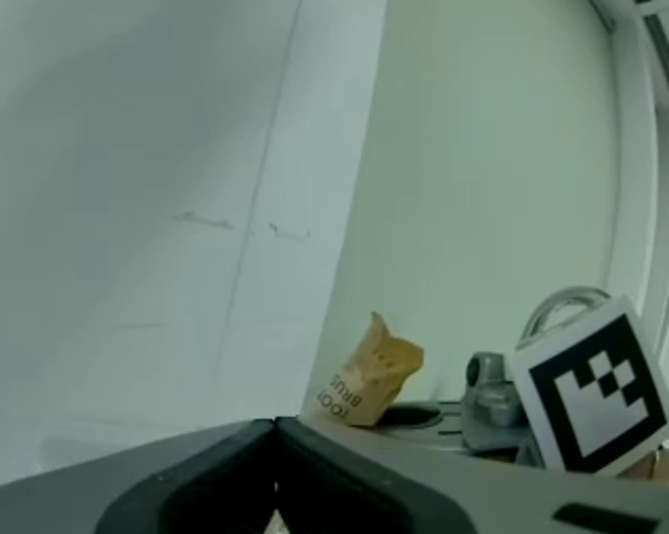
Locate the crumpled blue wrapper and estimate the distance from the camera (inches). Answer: No crumpled blue wrapper in view, so I can't say.
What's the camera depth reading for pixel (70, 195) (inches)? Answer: I'd estimate 7.2 inches.
